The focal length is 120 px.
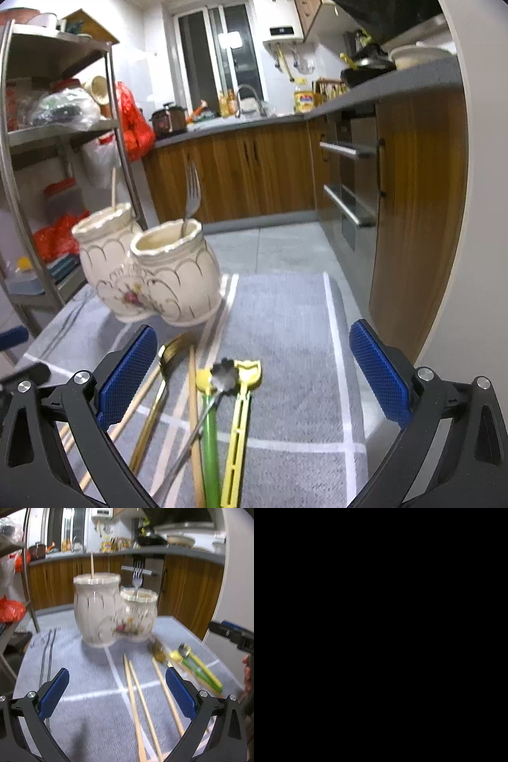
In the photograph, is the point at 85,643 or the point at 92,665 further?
the point at 85,643

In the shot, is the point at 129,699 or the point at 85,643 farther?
the point at 85,643

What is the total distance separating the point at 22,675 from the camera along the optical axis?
14.9 centimetres

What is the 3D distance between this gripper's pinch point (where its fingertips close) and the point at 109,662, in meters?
0.086

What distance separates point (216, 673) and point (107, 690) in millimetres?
225

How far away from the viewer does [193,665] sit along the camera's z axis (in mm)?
215

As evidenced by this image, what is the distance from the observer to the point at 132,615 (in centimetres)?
22.3

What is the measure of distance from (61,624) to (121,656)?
4.220 feet

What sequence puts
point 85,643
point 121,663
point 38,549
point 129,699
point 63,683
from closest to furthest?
point 63,683 < point 129,699 < point 121,663 < point 85,643 < point 38,549

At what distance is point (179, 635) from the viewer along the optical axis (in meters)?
0.304

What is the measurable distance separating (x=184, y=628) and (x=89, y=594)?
0.291 meters

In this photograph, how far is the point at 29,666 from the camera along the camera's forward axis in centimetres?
16.9

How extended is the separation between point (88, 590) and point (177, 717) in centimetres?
23.0

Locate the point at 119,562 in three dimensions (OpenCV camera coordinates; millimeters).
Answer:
(-64, -798, 1143)

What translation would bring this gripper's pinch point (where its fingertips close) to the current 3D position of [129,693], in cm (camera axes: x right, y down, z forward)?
(1.7, 5.0, 3.5)

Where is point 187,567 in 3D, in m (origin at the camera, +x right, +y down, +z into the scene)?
(0.312, -0.333, 0.478)

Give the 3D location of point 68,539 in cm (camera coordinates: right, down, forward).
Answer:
(-93.7, -165.5, 138.4)

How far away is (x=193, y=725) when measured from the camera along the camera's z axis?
0.042m

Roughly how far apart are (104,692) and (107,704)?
2.0 centimetres

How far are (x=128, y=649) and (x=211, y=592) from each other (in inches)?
17.81

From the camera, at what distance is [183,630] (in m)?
0.332

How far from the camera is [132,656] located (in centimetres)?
23.0

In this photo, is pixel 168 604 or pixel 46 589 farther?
pixel 46 589

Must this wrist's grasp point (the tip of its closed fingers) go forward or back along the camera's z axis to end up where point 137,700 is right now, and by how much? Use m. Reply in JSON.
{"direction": "forward", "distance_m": 0.024}

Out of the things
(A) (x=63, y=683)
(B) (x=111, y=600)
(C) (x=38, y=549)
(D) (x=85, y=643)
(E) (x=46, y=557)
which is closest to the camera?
(A) (x=63, y=683)

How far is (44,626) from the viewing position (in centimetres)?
118.3

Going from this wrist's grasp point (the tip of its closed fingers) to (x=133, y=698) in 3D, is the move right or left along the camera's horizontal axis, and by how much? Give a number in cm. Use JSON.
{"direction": "right", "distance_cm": 2.2}
